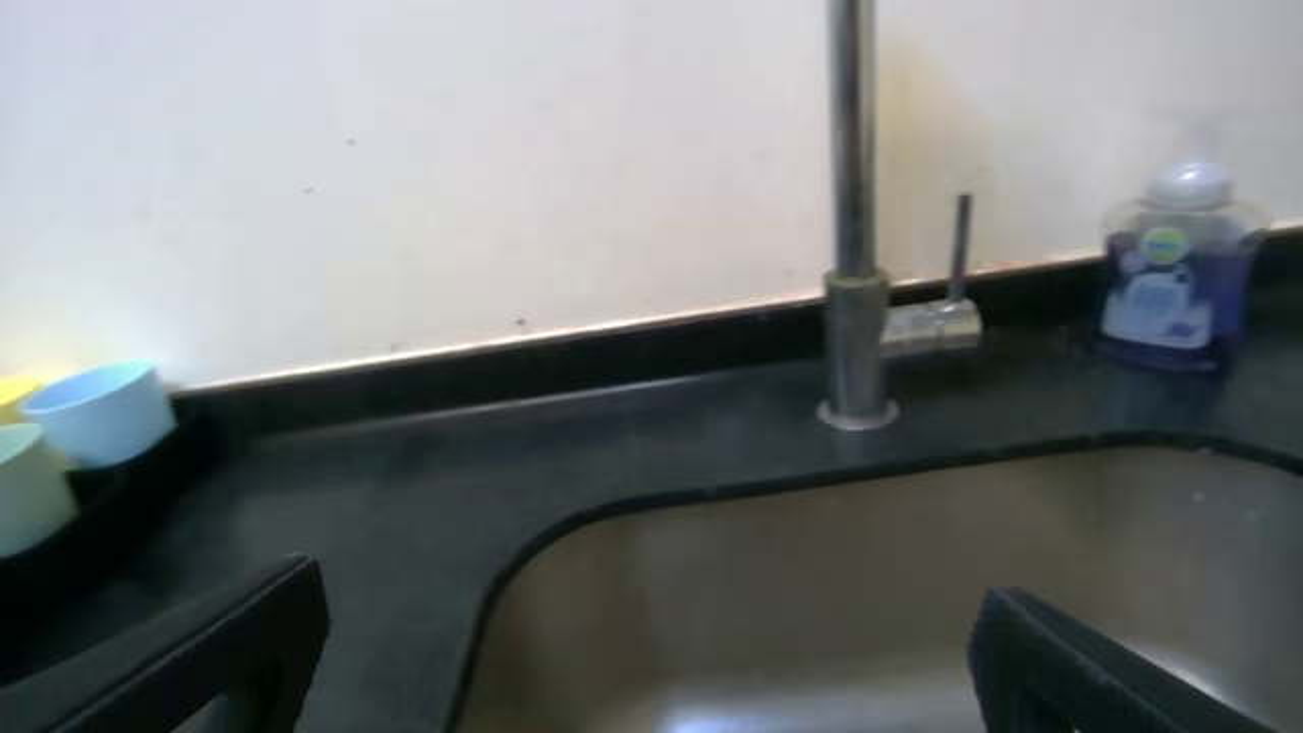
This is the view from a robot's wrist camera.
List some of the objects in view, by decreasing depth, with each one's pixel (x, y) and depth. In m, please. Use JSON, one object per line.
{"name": "light blue cup", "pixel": [104, 416], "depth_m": 0.432}
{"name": "black tray", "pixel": [121, 505], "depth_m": 0.421}
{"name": "metal sink", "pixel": [845, 607], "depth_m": 0.405}
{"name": "soap dispenser bottle", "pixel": [1179, 255], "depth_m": 0.385}
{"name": "metal faucet", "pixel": [862, 330], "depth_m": 0.376}

